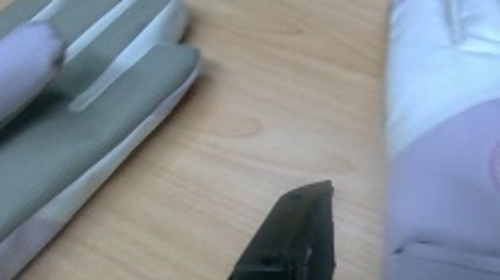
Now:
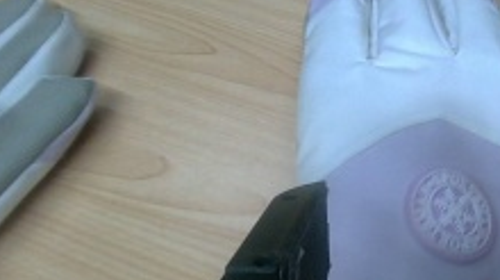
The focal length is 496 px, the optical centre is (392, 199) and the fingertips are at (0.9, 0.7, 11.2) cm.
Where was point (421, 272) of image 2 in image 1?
out of view
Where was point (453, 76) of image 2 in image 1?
out of view
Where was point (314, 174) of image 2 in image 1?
[404, 137]
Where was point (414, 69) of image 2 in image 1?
[495, 54]
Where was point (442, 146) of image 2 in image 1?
out of view
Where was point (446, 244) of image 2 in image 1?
out of view
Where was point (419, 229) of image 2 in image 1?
out of view
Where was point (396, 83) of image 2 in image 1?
[479, 64]
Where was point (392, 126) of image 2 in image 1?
[475, 100]
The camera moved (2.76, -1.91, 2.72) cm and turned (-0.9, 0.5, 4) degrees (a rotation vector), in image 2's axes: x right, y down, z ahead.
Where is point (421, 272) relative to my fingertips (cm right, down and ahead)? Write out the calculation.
Same point in image 1: out of view, so can't triangulate
Depth: about 13.8 cm
Right of the camera = (x - centre x) * depth / focal length = (421 - 392) * 13.8 / 496 = 0.8 cm
Down from the camera = (y - centre y) * depth / focal length = (272 - 199) * 13.8 / 496 = 2.0 cm
Offset = (right, down, depth) - fingertips = (0.8, 2.0, 13.8) - (0.9, 0.7, 11.2) = (-0.1, 1.3, 2.6) cm
Between the fingers? no
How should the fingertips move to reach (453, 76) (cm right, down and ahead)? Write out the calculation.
Same point in image 1: out of view, so can't triangulate
Depth: about 17.0 cm
Right of the camera = (x - centre x) * depth / focal length = (453 - 392) * 17.0 / 496 = 2.1 cm
Down from the camera = (y - centre y) * depth / focal length = (76 - 199) * 17.0 / 496 = -4.2 cm
Offset = (right, down, depth) - fingertips = (2.1, -4.2, 17.0) - (0.9, 0.7, 11.2) = (1.2, -4.9, 5.8) cm
Between the fingers? no
